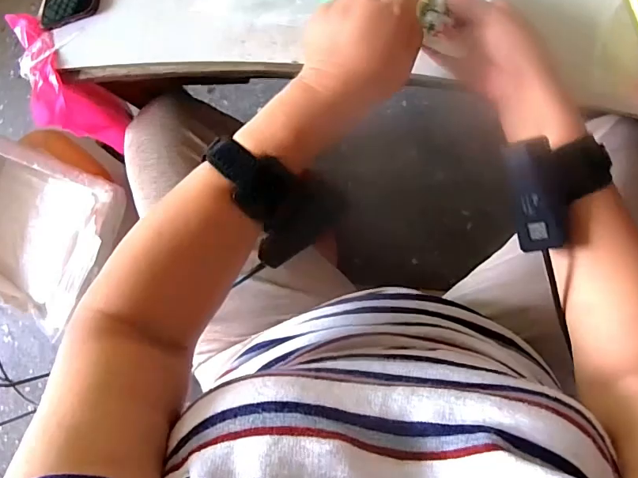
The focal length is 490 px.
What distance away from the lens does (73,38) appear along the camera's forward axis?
43.4 cm

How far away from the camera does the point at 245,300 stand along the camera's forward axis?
45.3 centimetres

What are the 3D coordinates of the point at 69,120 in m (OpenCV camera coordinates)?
(-0.267, -0.127, 0.455)

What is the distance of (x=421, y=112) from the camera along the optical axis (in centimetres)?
82.8

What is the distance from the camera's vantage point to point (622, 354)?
0.843 feet

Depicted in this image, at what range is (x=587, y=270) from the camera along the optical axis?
0.280 metres

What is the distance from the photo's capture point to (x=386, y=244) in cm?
84.3

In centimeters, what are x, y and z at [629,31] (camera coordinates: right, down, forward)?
(27.9, -19.8, 34.8)

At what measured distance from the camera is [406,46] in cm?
29.8

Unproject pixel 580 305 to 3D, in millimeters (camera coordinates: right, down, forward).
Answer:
(175, 44, 288)

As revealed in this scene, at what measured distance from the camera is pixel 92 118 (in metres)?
0.470

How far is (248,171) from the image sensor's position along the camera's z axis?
28.9 cm
